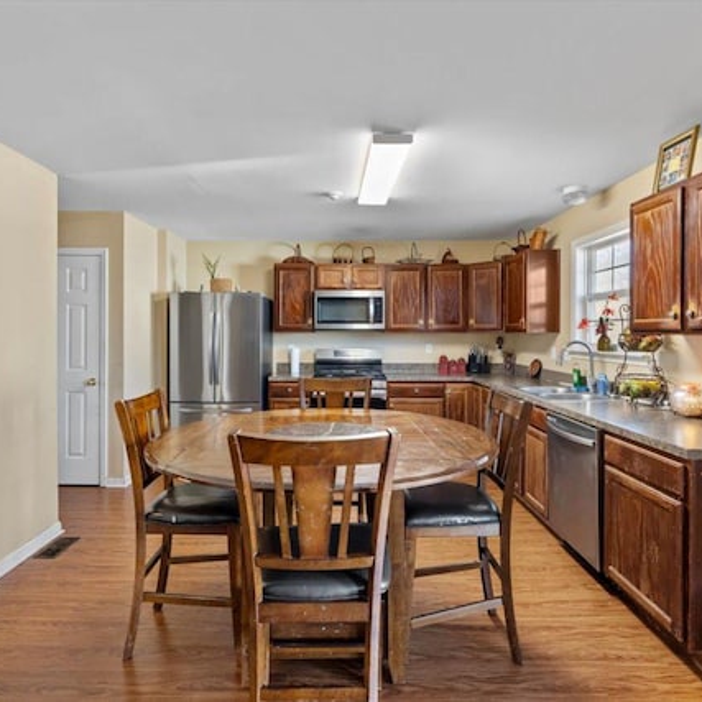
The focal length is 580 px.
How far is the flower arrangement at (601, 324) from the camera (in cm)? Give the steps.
Opposite edges: (610, 290), (609, 350)
Actual size ≈ 40.3 cm
Size in pixels = √((610 - 609)² + (350 - 290)²) = 60 px
Distance = focal length × actual size / size in pixels = 580 × 40.3 / 60 = 389.6 cm
